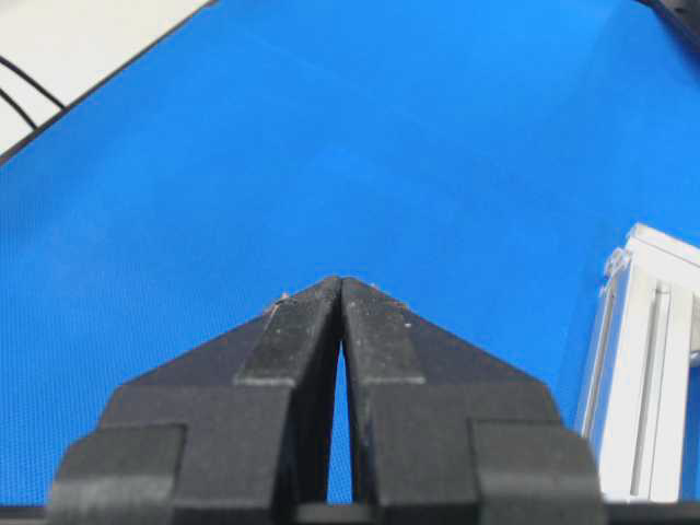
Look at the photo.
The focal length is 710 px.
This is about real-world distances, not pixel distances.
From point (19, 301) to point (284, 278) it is 102 millimeters.
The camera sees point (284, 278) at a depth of 298 millimeters.
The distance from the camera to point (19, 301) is 263 millimeters.
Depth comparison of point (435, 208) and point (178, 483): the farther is point (435, 208).
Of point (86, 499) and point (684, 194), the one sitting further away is point (684, 194).
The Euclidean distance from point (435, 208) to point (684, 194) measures 157 millimeters.
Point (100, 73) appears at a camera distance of 361 millimeters.
